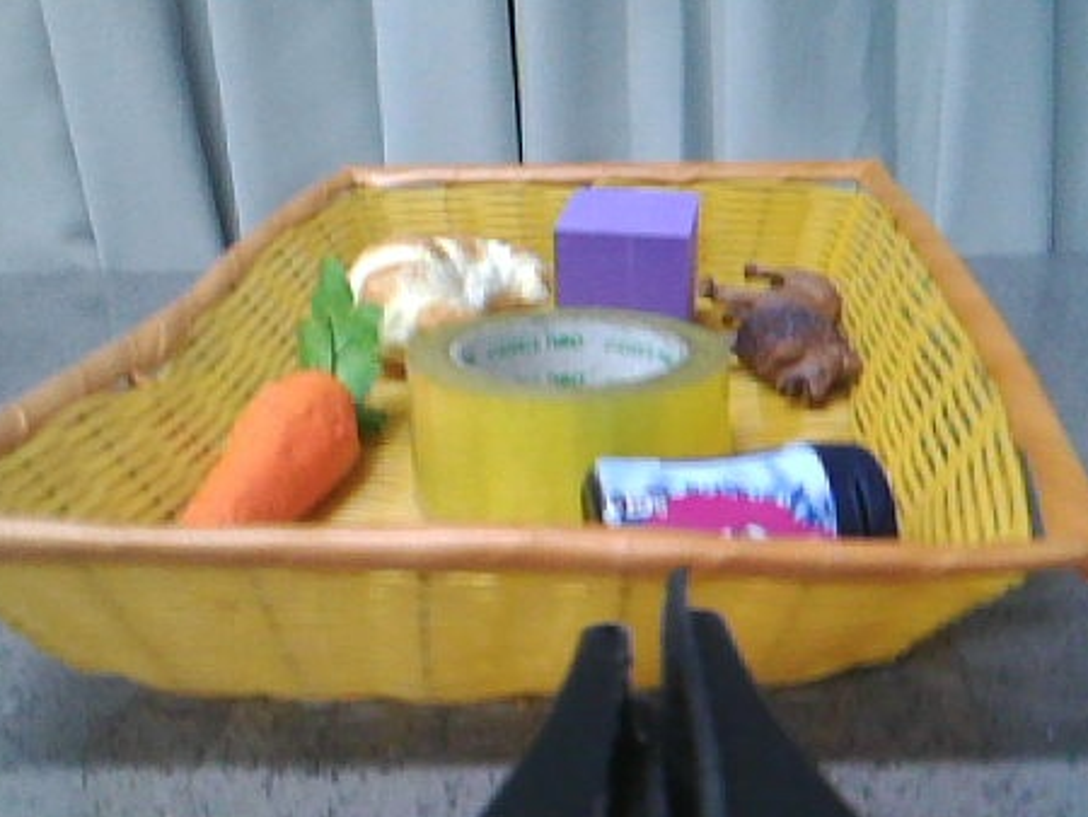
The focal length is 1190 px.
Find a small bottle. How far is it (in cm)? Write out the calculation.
Pixel: (803, 487)
Endpoints: (583, 489), (890, 489)
Apparent span = 890 − 583 = 307 px
True span ≈ 8.1 cm
Depth = focal length × true span / apparent span = 1190 × 8.1 / 307 = 31.4 cm
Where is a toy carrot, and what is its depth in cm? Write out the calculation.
Pixel: (293, 443)
Endpoints: (261, 392), (358, 447)
Apparent span = √((358 − 261)² + (447 − 392)²) = 112 px
True span ≈ 3.8 cm
Depth = focal length × true span / apparent span = 1190 × 3.8 / 112 = 40.4 cm
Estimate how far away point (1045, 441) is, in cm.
30.5
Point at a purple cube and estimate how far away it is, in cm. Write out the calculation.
Pixel: (627, 242)
Endpoints: (558, 247), (696, 254)
Apparent span = √((696 − 558)² + (254 − 247)²) = 138 px
True span ≈ 6.0 cm
Depth = focal length × true span / apparent span = 1190 × 6.0 / 138 = 51.7 cm
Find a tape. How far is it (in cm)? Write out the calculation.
Pixel: (525, 400)
Endpoints: (413, 419), (727, 411)
Apparent span = √((727 − 413)² + (419 − 411)²) = 314 px
True span ≈ 10.3 cm
Depth = focal length × true span / apparent span = 1190 × 10.3 / 314 = 39.0 cm
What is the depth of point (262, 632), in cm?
28.2
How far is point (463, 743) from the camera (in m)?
0.299
